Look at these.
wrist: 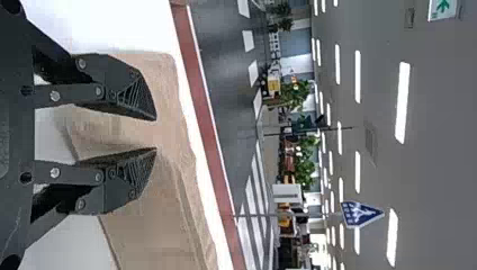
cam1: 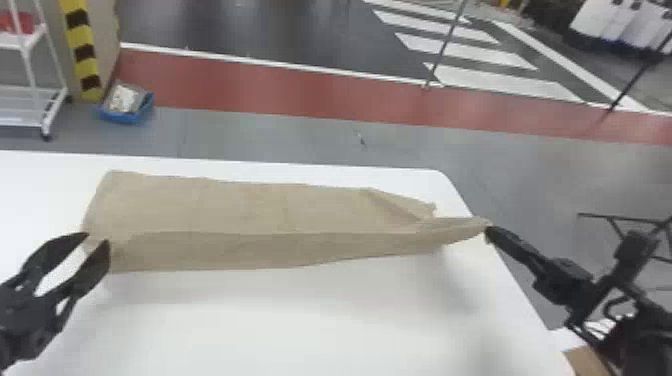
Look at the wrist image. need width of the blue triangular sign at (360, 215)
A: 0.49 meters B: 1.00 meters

A

